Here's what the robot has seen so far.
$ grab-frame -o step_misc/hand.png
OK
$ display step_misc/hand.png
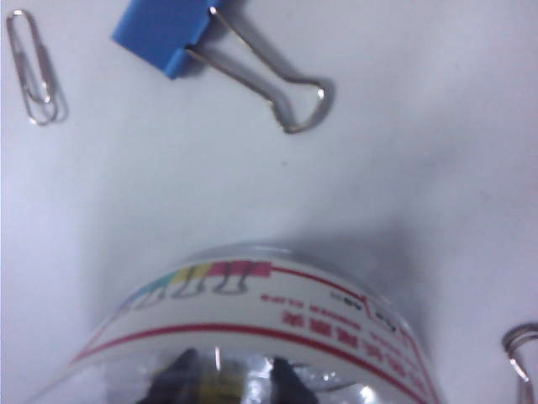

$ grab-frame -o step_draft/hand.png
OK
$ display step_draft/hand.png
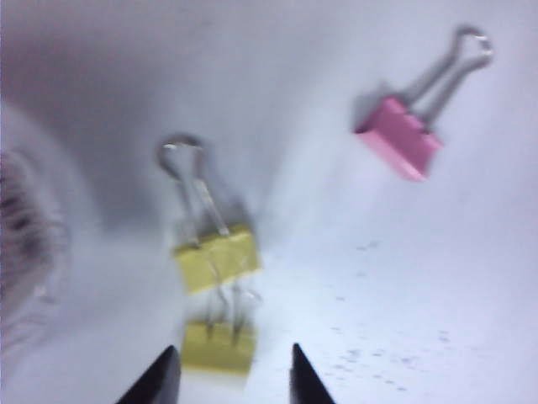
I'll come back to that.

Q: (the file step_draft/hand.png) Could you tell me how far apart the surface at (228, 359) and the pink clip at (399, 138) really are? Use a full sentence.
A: The surface at (228, 359) and the pink clip at (399, 138) are 100 mm apart.
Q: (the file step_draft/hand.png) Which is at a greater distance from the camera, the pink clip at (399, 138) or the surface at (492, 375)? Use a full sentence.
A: Of the pink clip at (399, 138) and the surface at (492, 375), the one farther from the camera is the surface at (492, 375).
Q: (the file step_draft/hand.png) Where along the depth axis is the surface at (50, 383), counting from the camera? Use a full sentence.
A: The surface at (50, 383) has a depth from the camera of 140 mm.
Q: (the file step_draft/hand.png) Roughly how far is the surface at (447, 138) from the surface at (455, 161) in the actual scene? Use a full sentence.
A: The estimated distance from the surface at (455, 161) to the surface at (447, 138) is 9 mm.
